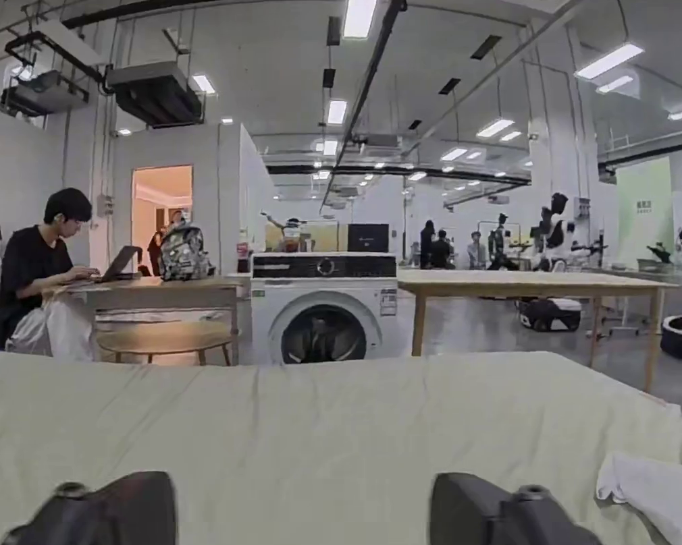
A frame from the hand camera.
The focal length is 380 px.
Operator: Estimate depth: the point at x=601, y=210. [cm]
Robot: Somewhere near 585 cm.
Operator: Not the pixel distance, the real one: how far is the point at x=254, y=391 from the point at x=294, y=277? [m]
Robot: Looks like 0.76 m.
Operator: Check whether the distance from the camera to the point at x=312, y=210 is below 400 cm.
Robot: no
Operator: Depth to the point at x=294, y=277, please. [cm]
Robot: It's 148 cm away.
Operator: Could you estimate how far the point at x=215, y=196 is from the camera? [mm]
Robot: It's 6191 mm away.
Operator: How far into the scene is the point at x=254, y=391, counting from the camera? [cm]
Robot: Around 75 cm.
